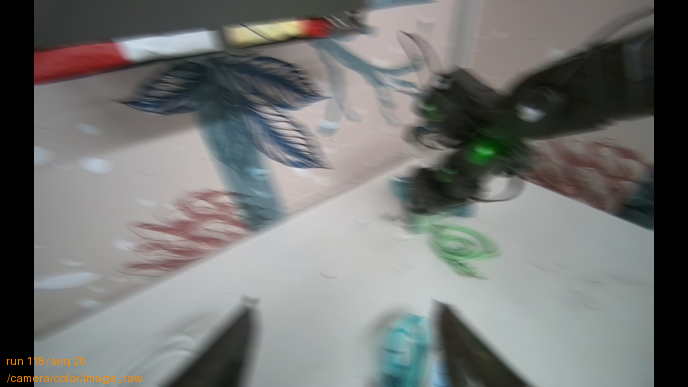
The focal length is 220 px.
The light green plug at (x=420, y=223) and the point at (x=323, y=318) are 0.231 m apart.
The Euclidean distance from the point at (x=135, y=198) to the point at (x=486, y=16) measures 0.830 m.
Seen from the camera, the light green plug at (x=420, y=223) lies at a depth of 0.413 m.
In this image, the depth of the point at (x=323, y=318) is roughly 0.320 m.
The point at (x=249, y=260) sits 0.416 m from the camera.
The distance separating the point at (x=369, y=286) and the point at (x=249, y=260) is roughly 0.230 m.
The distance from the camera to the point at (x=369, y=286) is 0.353 m.
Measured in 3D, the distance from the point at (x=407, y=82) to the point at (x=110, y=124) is 0.613 m.
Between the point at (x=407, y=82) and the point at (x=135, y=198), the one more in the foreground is the point at (x=135, y=198).
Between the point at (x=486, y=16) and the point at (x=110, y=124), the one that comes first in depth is the point at (x=110, y=124).
